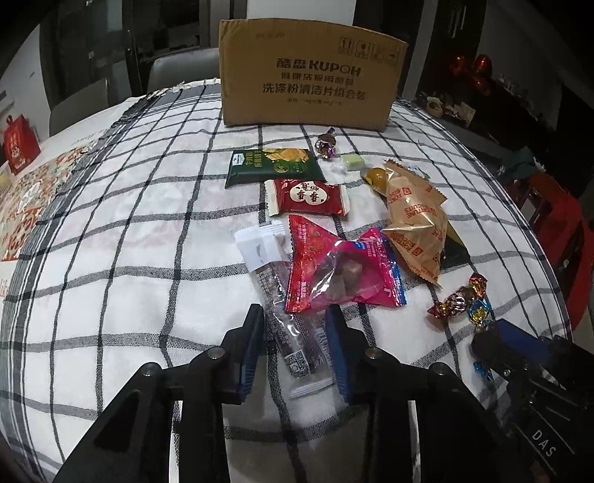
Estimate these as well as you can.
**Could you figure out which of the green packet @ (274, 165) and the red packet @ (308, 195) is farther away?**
green packet

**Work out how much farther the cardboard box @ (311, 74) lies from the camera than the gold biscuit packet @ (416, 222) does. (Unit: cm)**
8.2

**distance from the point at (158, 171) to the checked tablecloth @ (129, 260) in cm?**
11.5

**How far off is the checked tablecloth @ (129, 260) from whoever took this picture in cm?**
13.9

